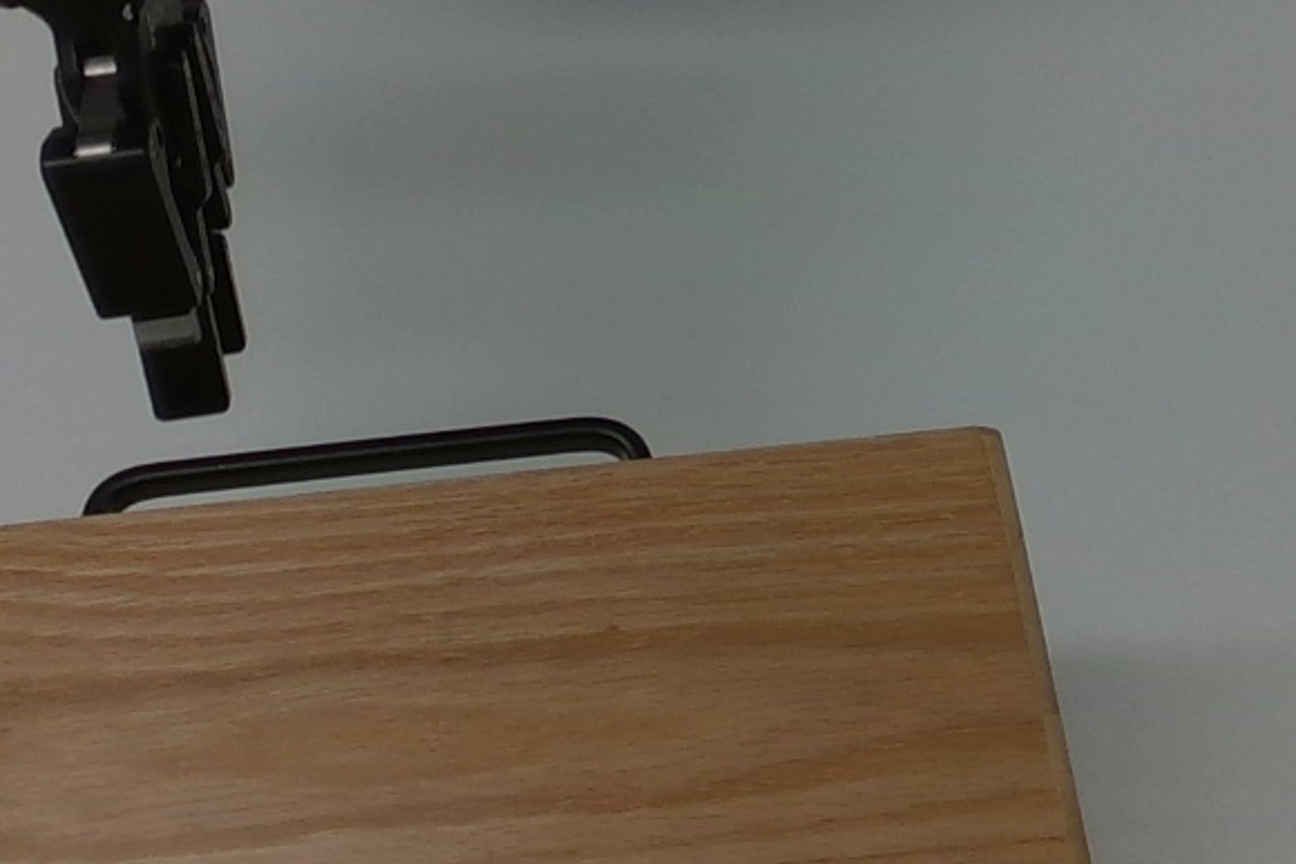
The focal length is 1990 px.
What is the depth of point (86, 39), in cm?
51.4
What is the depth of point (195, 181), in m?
0.545
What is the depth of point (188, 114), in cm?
54.2
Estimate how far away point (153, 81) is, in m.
0.530
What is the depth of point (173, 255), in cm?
52.3
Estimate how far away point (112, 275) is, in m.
0.533
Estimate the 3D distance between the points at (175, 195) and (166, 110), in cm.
2.3
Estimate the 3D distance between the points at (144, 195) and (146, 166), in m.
0.008
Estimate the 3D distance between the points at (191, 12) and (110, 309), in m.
0.116
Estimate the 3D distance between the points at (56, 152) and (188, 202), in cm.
5.4
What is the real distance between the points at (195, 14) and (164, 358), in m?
0.114
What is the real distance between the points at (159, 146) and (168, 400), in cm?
7.6
